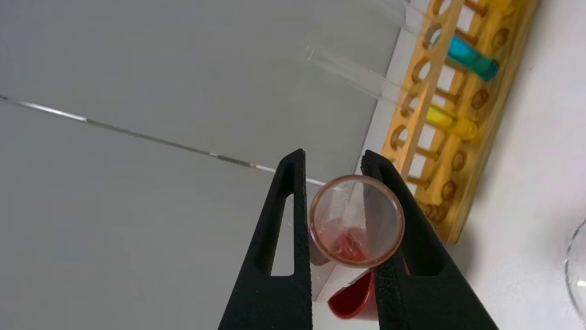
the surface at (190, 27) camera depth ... 437 mm
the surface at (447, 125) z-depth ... 329 mm
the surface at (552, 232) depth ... 261 mm
